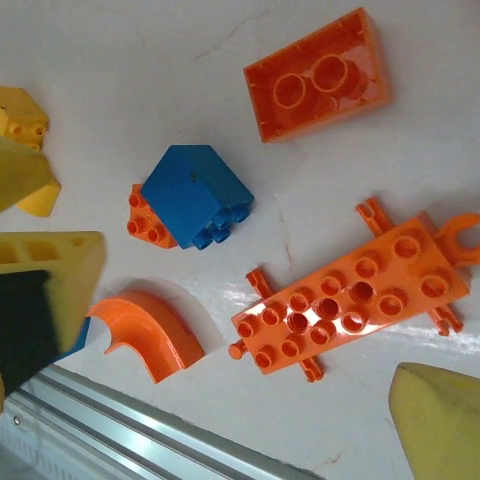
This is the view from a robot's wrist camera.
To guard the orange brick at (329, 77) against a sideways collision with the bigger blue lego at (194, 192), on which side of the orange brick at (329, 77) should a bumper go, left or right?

left

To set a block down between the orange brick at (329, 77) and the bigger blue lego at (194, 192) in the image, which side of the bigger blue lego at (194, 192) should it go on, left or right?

right

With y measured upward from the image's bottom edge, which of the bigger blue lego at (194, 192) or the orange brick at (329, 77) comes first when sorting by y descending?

the orange brick

